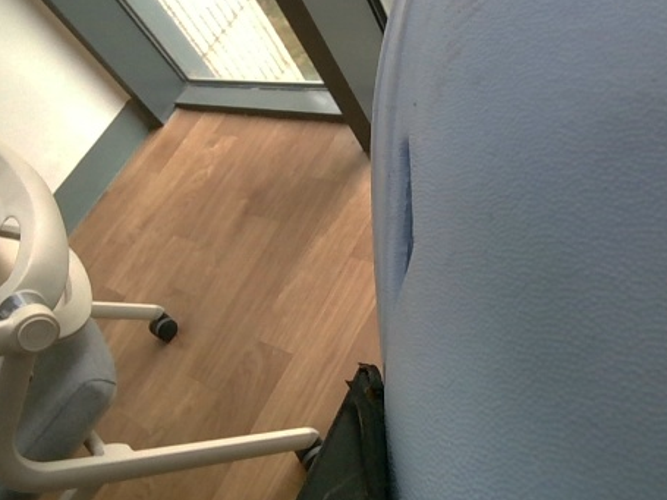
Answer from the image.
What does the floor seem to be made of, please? Wood or wood-effect planks
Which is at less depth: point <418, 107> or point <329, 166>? point <418, 107>
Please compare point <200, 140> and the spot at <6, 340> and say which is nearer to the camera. the spot at <6, 340>
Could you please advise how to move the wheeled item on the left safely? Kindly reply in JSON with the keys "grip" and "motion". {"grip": "hold the rigid pale frame firmly, keeping clear of the casters", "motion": "push slowly and steadily so that it rolls along the floor without tipping"}
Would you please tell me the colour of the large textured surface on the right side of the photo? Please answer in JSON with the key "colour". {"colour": "light blue"}
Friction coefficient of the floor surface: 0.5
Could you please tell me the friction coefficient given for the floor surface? The friction coefficient given for the floor surface is 0.5.
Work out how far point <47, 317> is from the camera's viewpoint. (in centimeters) about 49.2 centimeters
